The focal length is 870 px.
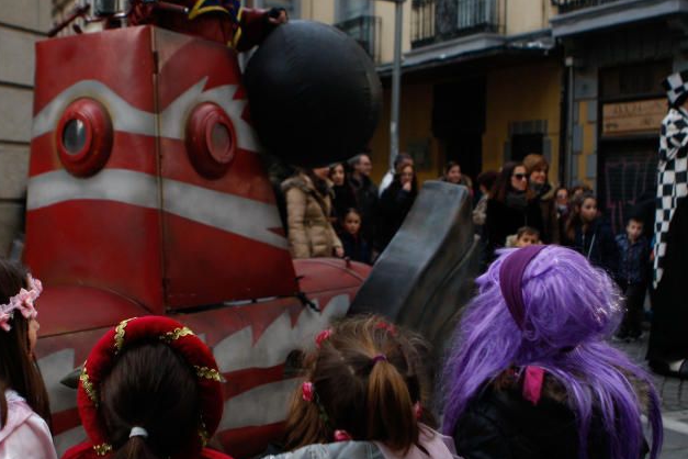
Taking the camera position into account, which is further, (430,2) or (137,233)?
(430,2)

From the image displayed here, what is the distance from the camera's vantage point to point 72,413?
283 cm

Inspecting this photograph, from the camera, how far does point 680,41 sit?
13.9 metres

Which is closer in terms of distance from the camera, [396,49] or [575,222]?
[575,222]

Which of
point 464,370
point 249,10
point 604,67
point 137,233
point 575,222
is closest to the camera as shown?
point 464,370

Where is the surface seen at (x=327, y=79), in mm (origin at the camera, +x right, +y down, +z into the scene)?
(-71, -643, 3706)

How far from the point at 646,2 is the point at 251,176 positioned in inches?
463

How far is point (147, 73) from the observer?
10.8 feet

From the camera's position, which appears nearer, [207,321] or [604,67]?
[207,321]

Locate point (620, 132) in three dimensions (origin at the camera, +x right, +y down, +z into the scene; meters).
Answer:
(4.73, -1.68, 15.18)

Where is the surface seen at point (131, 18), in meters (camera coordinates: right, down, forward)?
(-0.91, -0.90, 3.64)

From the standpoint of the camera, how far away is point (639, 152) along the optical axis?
14983 mm

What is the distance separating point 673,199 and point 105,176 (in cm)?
510

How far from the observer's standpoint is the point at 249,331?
355 cm

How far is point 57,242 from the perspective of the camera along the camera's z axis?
3.46 m

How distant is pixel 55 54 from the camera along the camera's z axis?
347cm

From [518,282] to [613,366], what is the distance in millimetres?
315

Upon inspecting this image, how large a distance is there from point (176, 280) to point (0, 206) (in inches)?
234

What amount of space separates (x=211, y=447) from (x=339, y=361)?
1.81ft

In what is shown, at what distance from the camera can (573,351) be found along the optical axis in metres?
2.00

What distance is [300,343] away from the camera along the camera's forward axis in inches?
151

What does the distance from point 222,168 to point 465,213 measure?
1.39 m

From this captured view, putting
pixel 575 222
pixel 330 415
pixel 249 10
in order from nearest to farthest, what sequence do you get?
1. pixel 330 415
2. pixel 249 10
3. pixel 575 222
